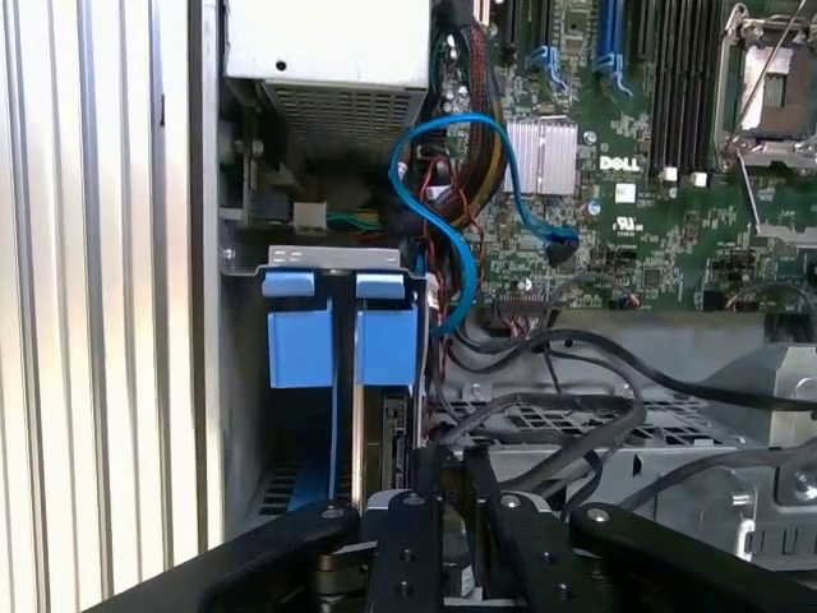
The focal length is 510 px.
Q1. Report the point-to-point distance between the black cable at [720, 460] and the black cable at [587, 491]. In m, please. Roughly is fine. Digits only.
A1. 0.06

